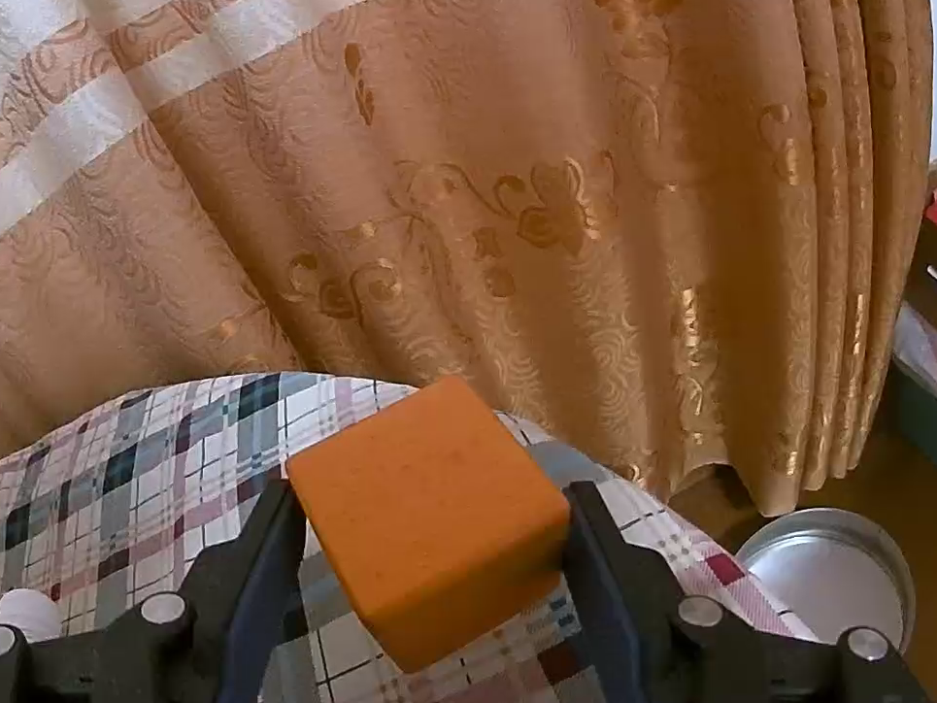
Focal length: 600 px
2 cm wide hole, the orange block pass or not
No
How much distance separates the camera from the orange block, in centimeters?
9.5 cm
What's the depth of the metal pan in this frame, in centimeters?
58.2 cm
